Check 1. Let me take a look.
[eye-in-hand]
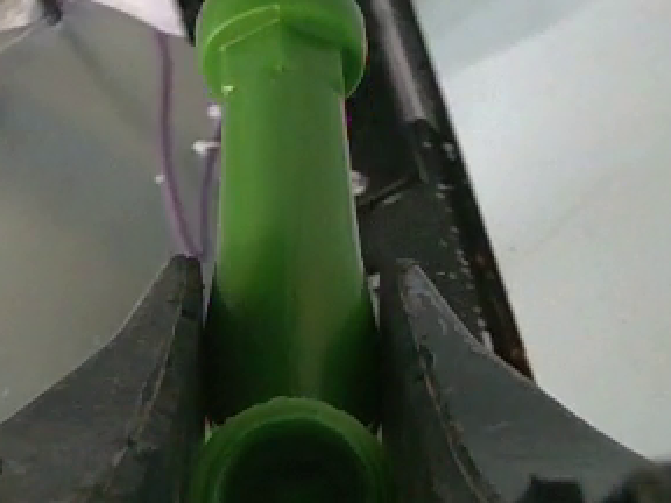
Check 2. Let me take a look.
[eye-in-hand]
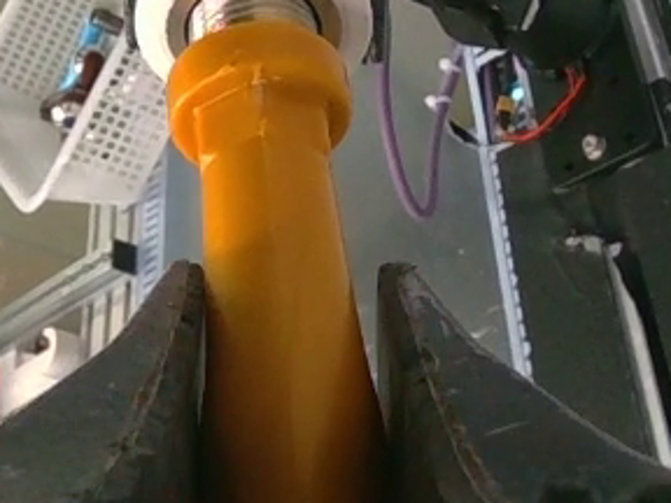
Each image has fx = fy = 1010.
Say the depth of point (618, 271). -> 552 millimetres
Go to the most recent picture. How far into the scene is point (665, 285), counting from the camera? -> 533 millimetres
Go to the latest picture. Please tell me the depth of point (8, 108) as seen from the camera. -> 1084 millimetres
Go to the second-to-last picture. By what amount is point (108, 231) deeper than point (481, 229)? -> 165 millimetres
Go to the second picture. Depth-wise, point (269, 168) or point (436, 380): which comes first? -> point (436, 380)
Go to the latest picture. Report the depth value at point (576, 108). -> 598 millimetres
